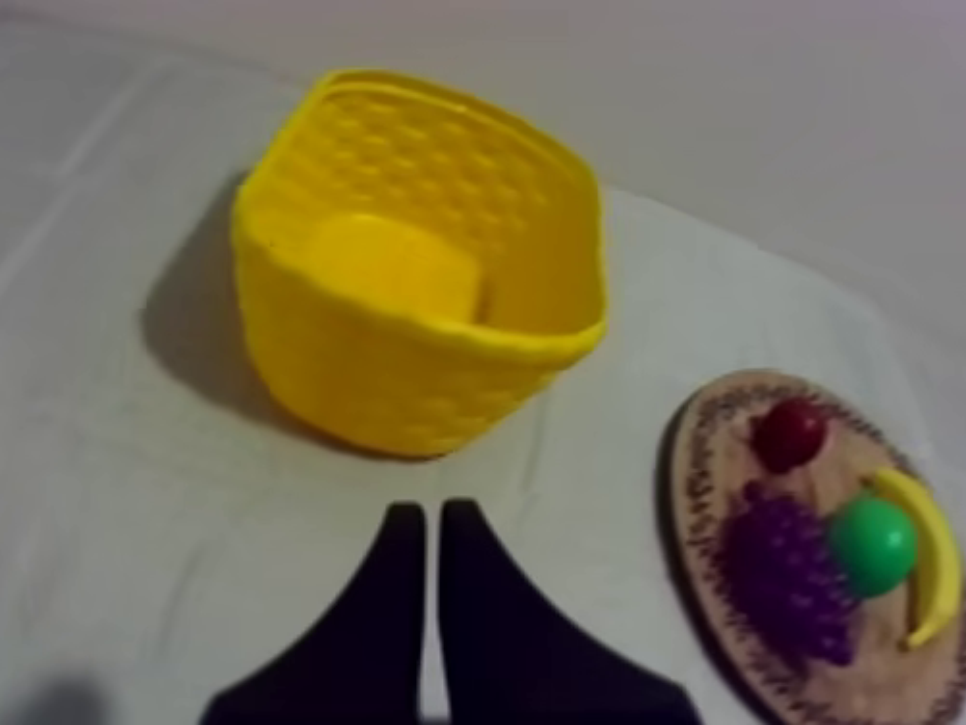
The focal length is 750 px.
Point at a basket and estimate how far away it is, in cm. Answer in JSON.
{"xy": [394, 376], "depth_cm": 35.0}
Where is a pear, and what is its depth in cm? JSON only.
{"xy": [872, 544], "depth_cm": 42.0}
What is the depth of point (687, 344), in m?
0.58
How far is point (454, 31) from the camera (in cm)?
61.1
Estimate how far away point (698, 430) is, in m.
0.49
